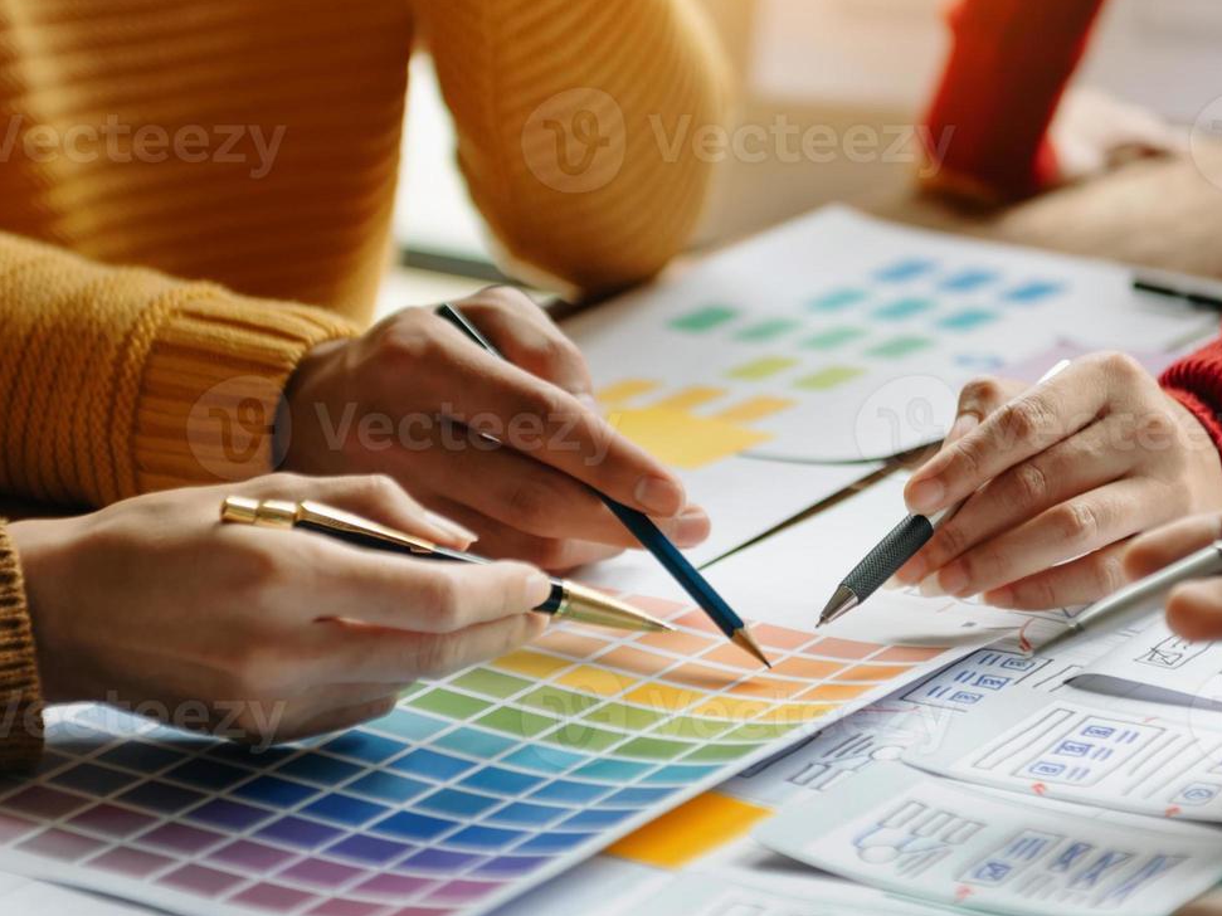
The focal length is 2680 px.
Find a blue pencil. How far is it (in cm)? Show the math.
Location: (647, 530)
Opposite edges: (444, 302), (769, 668)
Size in pixels = √((769 − 444)² + (668 − 302)²) = 489 px
Physical size ≈ 16.0 cm
Distance = focal length × physical size ÷ size in pixels = 2680 × 16.0 ÷ 489 = 87.7 cm
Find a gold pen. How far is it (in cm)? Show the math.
Location: (419, 549)
Opposite edges: (230, 498), (668, 628)
Size in pixels = √((668 − 230)² + (628 − 498)²) = 457 px
Physical size ≈ 13.4 cm
Distance = focal length × physical size ÷ size in pixels = 2680 × 13.4 ÷ 457 = 78.6 cm
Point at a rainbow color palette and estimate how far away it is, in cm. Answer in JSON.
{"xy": [397, 783], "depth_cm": 77.7}
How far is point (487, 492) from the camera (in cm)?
91.0
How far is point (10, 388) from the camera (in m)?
0.93
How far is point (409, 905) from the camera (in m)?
0.71
